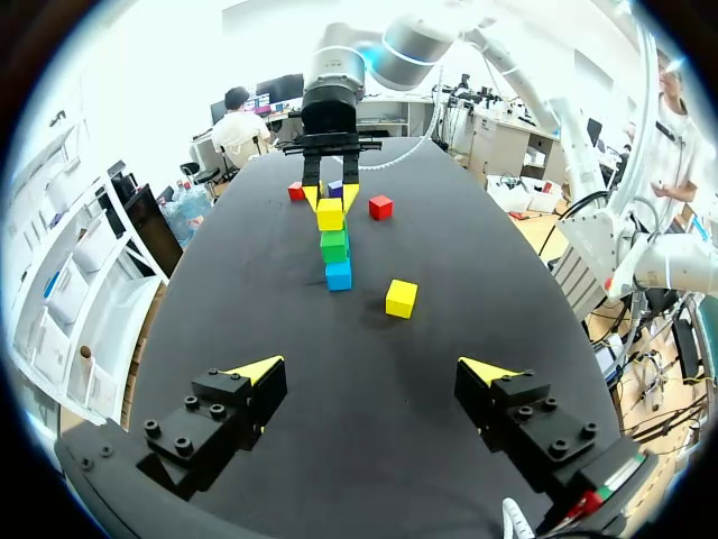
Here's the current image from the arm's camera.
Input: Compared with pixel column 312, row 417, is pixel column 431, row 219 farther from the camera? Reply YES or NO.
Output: YES.
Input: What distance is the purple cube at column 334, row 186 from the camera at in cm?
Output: 44.9 cm.
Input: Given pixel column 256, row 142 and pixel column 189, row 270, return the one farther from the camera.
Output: Pixel column 256, row 142.
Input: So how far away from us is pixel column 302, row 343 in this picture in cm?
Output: 26.1 cm.
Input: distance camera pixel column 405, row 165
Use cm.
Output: 58.6 cm.
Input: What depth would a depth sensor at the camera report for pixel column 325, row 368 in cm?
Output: 23.9 cm.
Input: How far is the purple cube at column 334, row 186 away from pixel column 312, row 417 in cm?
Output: 40.4 cm.
